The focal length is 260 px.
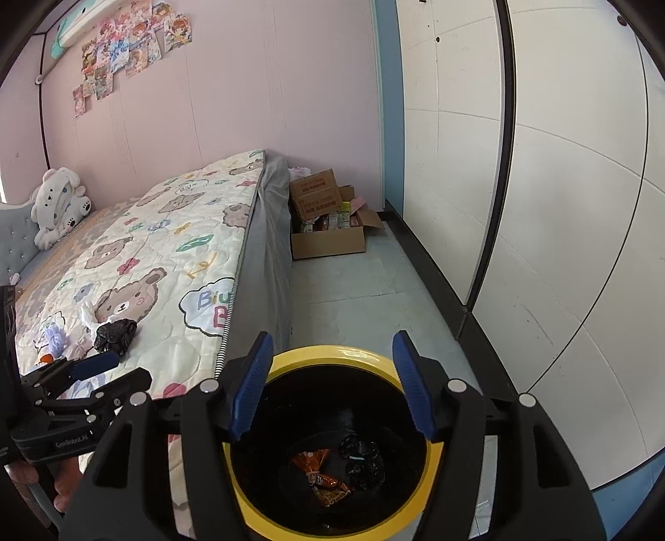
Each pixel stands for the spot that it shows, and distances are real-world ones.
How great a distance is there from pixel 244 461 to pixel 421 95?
1251 millimetres

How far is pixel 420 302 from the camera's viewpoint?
1.158 m

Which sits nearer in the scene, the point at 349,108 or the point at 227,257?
the point at 227,257

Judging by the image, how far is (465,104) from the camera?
0.590 metres

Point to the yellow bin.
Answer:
(332, 357)

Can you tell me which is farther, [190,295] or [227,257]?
[227,257]

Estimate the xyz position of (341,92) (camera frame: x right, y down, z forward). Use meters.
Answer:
(0.044, -1.096, 1.303)

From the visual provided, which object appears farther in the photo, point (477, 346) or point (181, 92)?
point (181, 92)

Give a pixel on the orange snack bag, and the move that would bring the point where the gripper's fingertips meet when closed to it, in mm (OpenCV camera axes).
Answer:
(317, 470), offset (-32, 335, 237)

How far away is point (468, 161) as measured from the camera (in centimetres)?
67.5

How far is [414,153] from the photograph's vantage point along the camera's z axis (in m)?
1.079

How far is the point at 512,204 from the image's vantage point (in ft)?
1.716

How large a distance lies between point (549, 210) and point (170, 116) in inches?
78.09

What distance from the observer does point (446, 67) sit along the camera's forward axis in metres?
0.600

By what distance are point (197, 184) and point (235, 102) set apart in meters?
0.616

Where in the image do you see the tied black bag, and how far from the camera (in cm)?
(359, 460), 38.7 cm

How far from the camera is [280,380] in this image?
327 mm

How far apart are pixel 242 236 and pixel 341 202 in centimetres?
100.4

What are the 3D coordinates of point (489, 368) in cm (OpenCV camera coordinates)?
(50.7, 32.1, 67.8)

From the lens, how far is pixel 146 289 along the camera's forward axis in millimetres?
429
